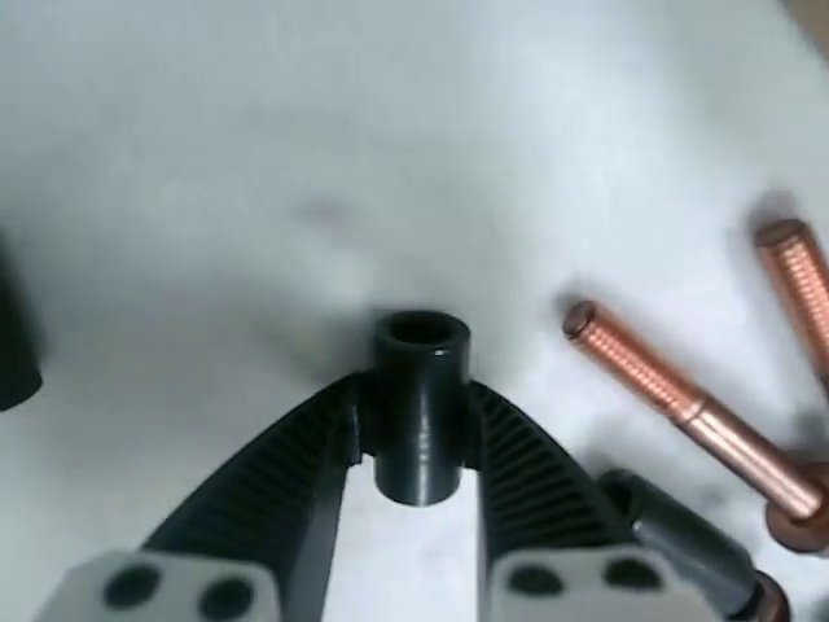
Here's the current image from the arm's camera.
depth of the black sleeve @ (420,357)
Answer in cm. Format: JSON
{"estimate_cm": 11.2}
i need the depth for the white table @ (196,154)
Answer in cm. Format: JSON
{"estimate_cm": 9.8}
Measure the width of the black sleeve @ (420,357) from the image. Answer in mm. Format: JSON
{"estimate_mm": 17}
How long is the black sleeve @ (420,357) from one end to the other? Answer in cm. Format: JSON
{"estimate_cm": 4.1}
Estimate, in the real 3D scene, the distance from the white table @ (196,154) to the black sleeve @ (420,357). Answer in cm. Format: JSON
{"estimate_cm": 5.3}
